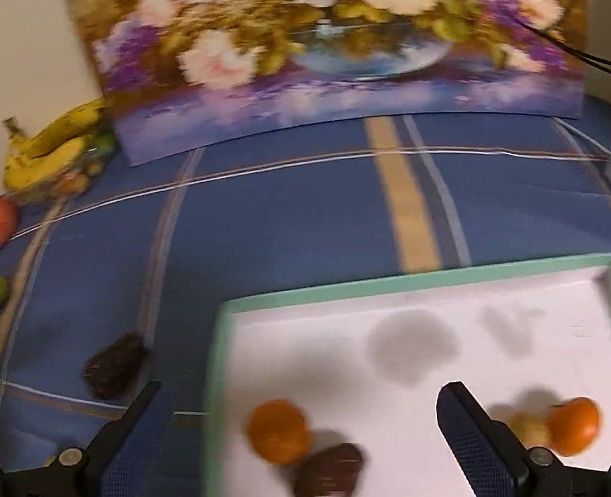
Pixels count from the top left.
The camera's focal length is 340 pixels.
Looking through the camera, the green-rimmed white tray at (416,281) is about 0.198 meters away.
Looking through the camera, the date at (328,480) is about 0.133 meters away.
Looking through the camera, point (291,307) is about 0.209 meters away.
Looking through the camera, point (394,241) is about 0.241 meters away.
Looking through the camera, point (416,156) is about 0.298 meters away.
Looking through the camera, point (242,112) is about 0.354 meters away.
